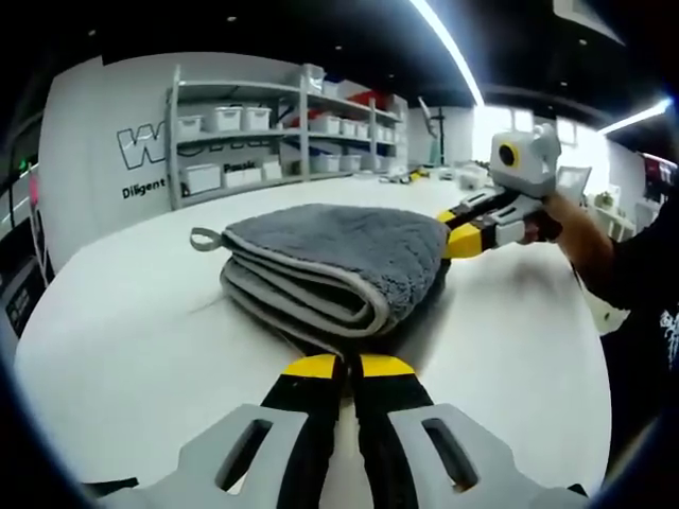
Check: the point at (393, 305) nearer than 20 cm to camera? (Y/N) Y
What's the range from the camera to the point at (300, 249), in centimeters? 13.6 cm, roughly.
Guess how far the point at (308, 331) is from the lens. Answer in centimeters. Roughly 12.3 cm from the viewpoint.
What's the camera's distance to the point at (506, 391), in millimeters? I'd say 93 mm.
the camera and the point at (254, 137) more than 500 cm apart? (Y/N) N
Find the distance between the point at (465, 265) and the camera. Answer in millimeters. The depth is 256 mm.
